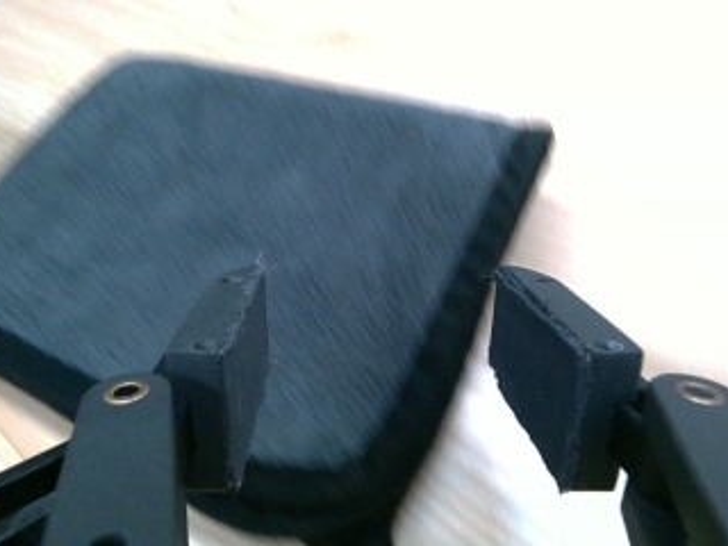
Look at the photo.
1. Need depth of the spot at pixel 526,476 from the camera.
12.9 centimeters.
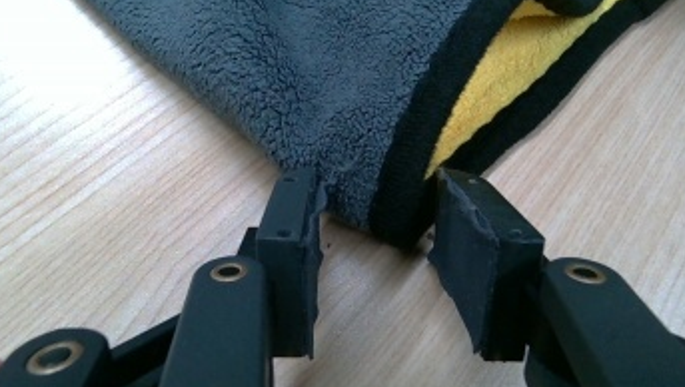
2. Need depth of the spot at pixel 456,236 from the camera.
8.6 centimeters.
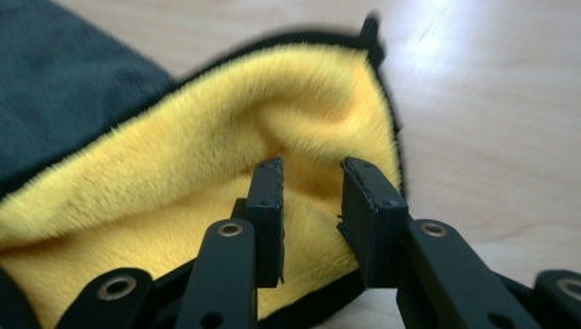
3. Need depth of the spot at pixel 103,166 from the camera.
11.0 centimeters.
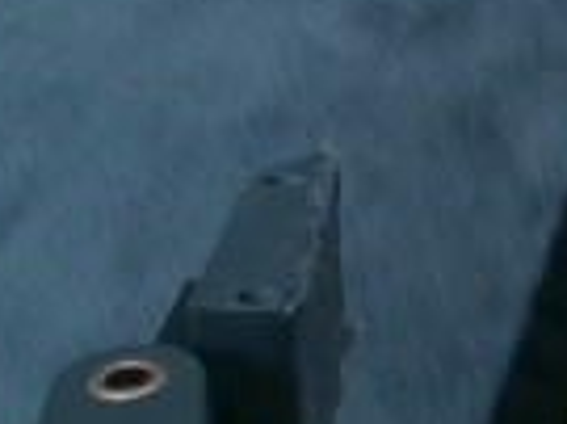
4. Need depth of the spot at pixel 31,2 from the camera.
22.8 centimeters.
